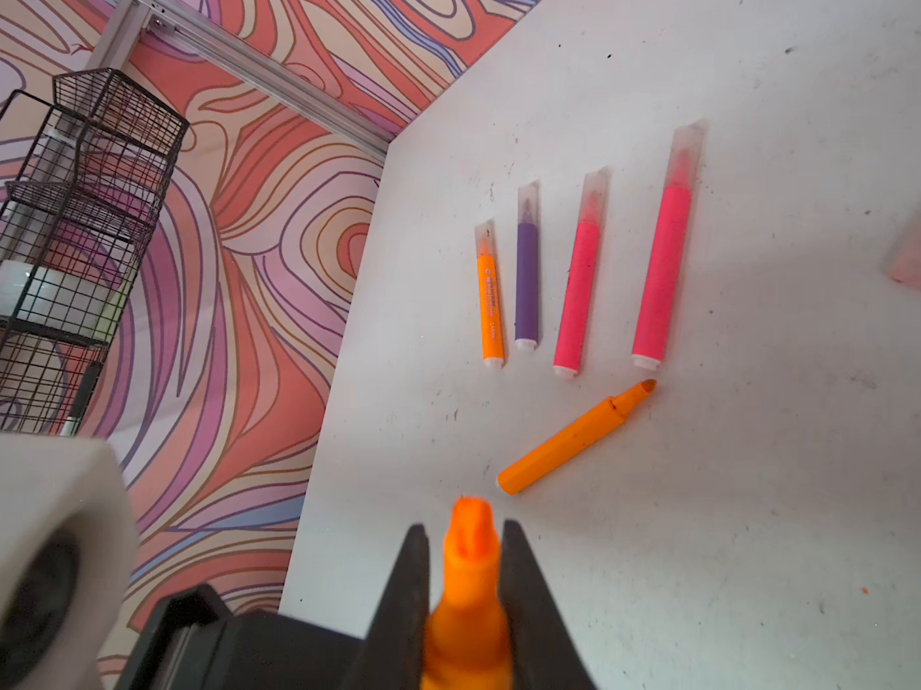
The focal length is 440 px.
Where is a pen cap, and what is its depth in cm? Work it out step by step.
Position in the image: (599, 178)
Opposite edges: (590, 223), (597, 171)
Apparent size = √((597 − 590)² + (223 − 171)²) = 52 px
Actual size ≈ 3.8 cm
Distance = focal length × actual size / apparent size = 440 × 3.8 / 52 = 32.2 cm
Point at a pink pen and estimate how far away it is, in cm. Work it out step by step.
Position in the image: (568, 353)
Opposite edges: (564, 377), (598, 171)
Apparent size = √((598 − 564)² + (377 − 171)²) = 209 px
Actual size ≈ 13.7 cm
Distance = focal length × actual size / apparent size = 440 × 13.7 / 209 = 28.8 cm
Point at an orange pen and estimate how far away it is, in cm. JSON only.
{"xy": [603, 418], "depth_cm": 24.0}
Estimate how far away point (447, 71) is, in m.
0.627
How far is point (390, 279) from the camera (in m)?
0.564
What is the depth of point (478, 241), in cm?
40.2
